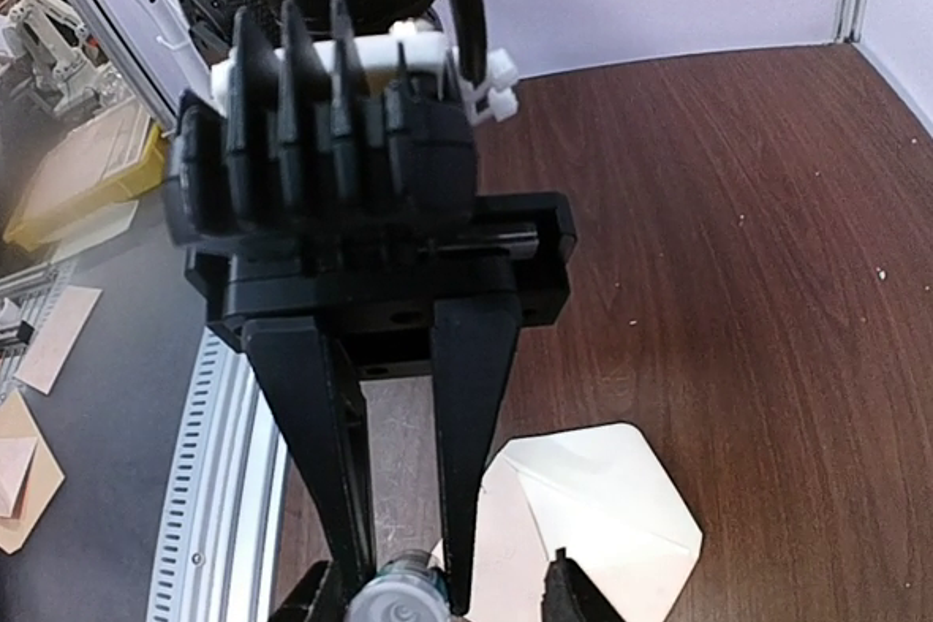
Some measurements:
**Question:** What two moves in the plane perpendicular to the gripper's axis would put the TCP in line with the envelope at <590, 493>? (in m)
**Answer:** 0.103 m right and 0.167 m down

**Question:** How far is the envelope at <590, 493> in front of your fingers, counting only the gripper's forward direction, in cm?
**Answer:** 19.5 cm

